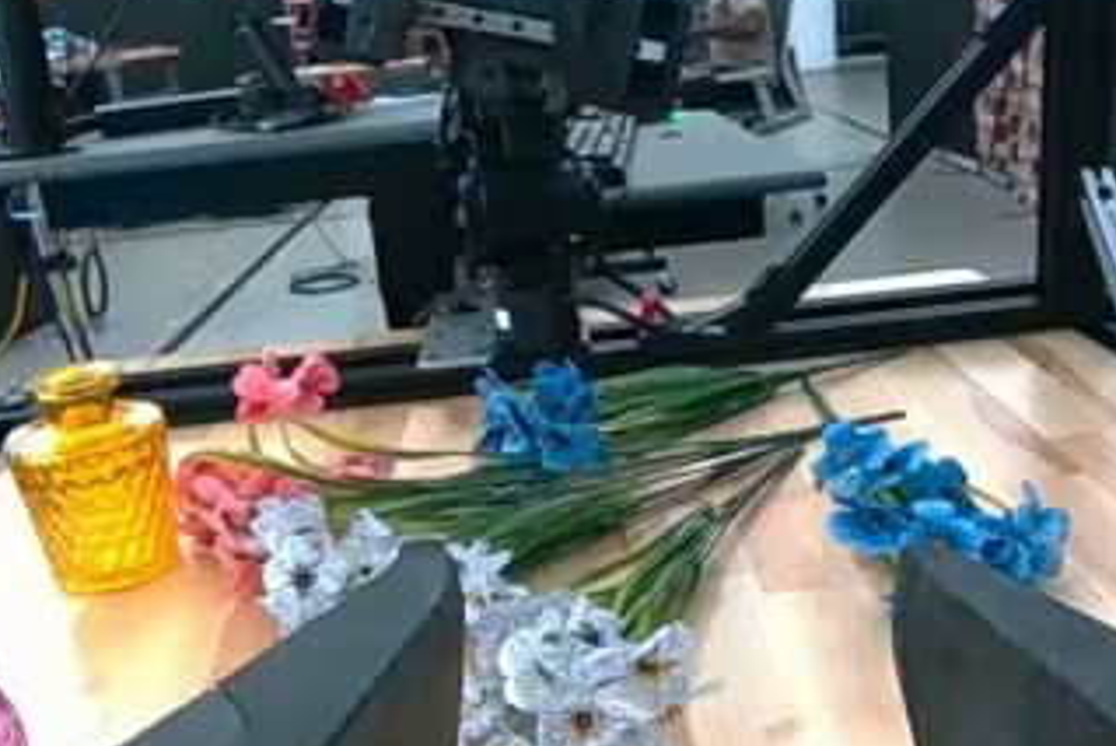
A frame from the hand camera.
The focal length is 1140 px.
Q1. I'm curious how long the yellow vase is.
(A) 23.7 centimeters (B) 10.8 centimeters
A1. B

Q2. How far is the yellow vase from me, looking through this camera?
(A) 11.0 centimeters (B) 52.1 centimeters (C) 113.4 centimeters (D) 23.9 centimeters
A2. B

